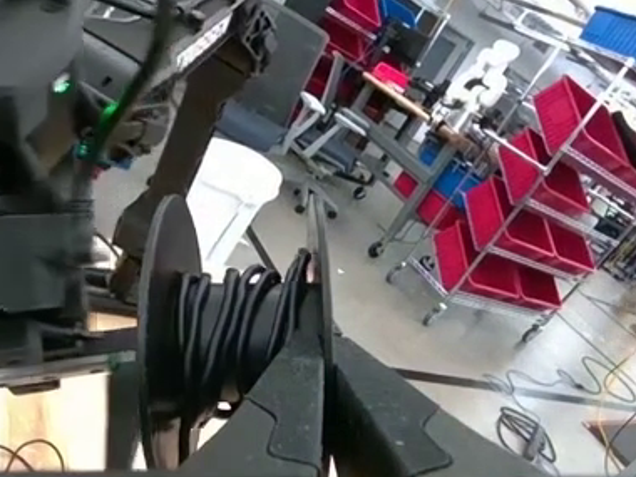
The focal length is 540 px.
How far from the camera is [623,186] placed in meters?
3.342

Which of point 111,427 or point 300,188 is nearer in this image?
point 111,427

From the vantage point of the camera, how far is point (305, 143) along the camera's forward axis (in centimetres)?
372.5

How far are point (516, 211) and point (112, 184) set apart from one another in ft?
7.175

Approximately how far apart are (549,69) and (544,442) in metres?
2.138

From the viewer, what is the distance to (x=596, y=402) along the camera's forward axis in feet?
12.058

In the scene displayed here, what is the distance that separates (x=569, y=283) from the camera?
3.854 metres

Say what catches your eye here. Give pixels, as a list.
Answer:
- cord (238,337)

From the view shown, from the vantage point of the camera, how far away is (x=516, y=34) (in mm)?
5081

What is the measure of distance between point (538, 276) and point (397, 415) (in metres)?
3.899

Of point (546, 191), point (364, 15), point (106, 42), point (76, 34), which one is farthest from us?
point (364, 15)

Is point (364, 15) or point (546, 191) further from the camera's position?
point (364, 15)

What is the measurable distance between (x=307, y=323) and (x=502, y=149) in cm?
335.4

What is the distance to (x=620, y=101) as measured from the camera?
3.214 metres

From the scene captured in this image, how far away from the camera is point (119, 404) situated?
0.211 m

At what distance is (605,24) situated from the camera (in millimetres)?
3050

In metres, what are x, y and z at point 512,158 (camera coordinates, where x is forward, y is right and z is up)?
(3.200, 1.099, 0.452)

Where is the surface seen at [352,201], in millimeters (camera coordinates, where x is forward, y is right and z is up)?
(4595, 274, 302)
